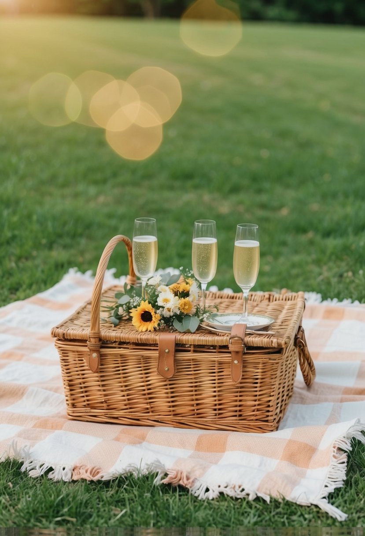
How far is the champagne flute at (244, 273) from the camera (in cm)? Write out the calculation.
Endpoints: (248, 223), (242, 322)
Actual size ≈ 37.4 cm
Apparent size = √((248 − 242)² + (322 − 223)²) = 99 px
Focal length ≈ 620 px
Distance = focal length × actual size / apparent size = 620 × 37.4 / 99 = 234.2 cm
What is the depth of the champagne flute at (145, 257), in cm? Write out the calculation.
Endpoints: (143, 217), (143, 296)
Actual size ≈ 32.0 cm
Apparent size = 296 − 217 = 79 px
Distance = focal length × actual size / apparent size = 620 × 32.0 / 79 = 251.1 cm
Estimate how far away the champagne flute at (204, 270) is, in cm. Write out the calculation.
Endpoints: (204, 219), (204, 309)
Actual size ≈ 34.7 cm
Apparent size = 309 − 219 = 90 px
Distance = focal length × actual size / apparent size = 620 × 34.7 / 90 = 239.0 cm
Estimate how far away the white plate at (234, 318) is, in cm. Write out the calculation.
Endpoints: (204, 321), (274, 321)
Actual size ≈ 28.3 cm
Apparent size = 274 − 204 = 70 px
Distance = focal length × actual size / apparent size = 620 × 28.3 / 70 = 250.7 cm
